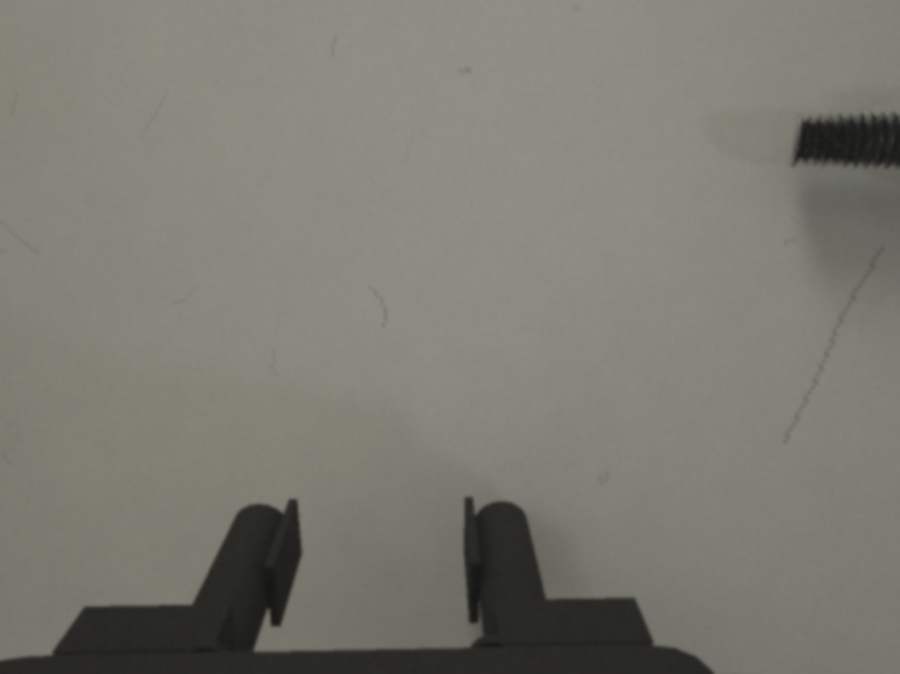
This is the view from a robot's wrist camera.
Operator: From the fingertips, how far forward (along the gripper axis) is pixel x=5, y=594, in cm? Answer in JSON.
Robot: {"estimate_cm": 4.2}
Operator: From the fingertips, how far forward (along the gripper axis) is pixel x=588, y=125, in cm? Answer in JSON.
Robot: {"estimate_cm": 4.4}
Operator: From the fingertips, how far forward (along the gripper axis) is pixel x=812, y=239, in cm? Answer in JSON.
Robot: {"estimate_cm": 1.0}
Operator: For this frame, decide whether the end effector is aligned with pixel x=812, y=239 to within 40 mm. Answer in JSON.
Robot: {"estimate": false}
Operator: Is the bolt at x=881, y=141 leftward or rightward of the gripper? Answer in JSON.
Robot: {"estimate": "right"}
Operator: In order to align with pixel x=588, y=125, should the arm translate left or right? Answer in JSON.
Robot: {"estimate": "right"}
